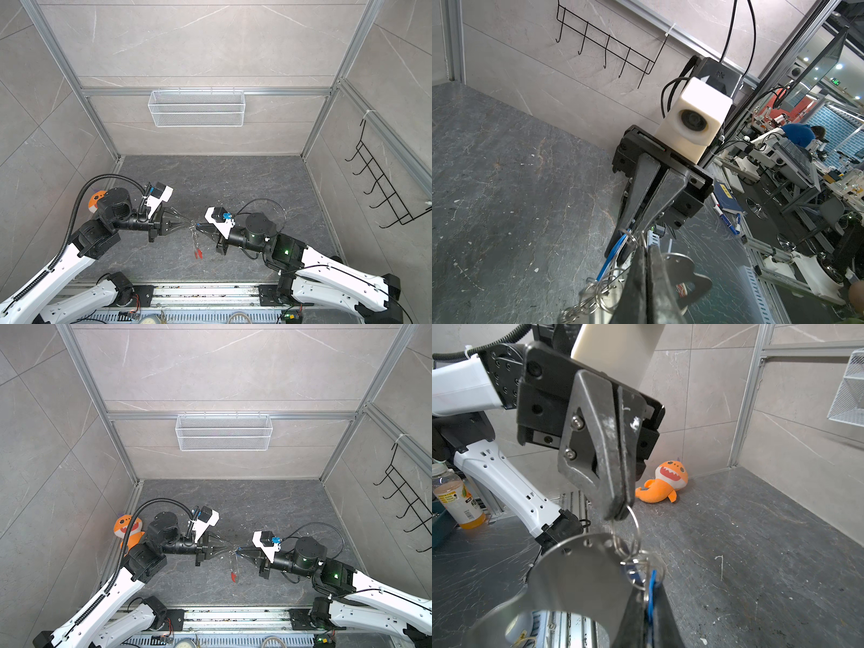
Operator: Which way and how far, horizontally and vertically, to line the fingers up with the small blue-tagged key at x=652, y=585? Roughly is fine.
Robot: 2 mm right; 10 mm up
